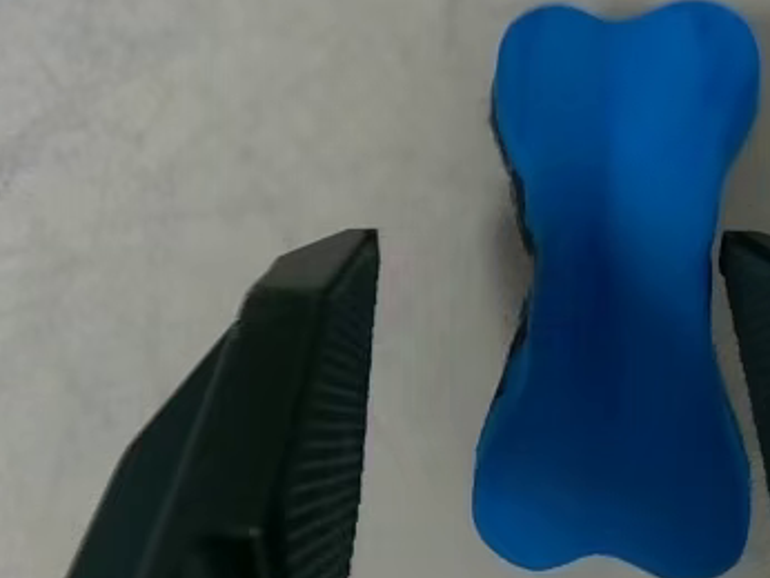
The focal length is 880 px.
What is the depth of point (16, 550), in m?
0.133
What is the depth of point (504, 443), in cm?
10.2
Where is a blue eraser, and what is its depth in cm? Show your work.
Position in the image: (608, 445)
Opposite edges: (610, 555), (623, 21)
Span in pixels = sqrt((623 - 610)^2 + (555 - 21)^2) = 534 px
Real span ≈ 6.4 cm
Distance from the camera = focal length * real span / span in pixels = 880 * 6.4 / 534 = 10.5 cm
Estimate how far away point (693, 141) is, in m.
0.107
